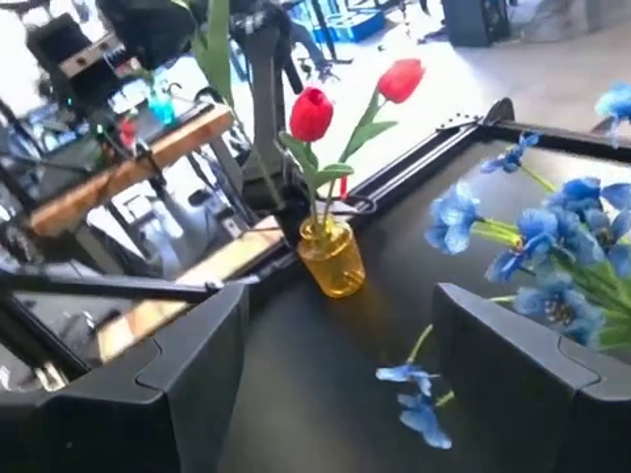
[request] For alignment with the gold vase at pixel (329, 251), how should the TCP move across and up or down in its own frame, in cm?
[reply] 1.2 centimeters to the right, 15.3 centimeters down
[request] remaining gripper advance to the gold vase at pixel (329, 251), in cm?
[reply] Approx. 39.7 centimeters
